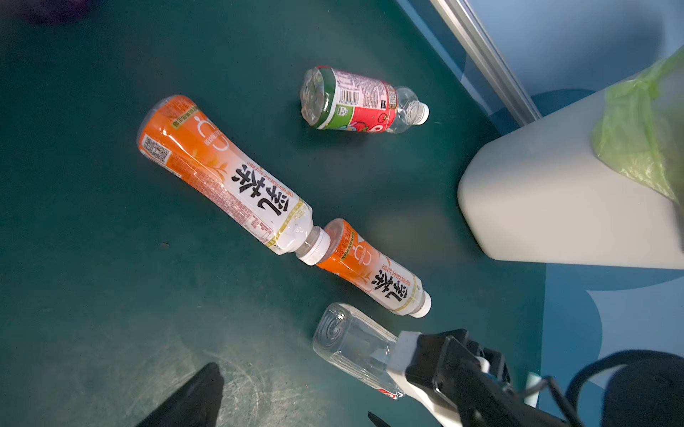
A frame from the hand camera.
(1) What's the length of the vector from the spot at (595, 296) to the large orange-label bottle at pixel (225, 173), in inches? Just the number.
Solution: 35.1
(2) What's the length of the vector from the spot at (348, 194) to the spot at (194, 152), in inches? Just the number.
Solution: 7.6
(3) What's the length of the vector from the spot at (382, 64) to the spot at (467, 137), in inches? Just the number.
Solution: 9.8
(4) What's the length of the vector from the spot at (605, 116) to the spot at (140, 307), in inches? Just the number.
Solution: 21.1
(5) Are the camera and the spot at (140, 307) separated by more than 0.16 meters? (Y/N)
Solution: Y
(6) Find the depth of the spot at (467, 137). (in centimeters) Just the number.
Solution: 51.2
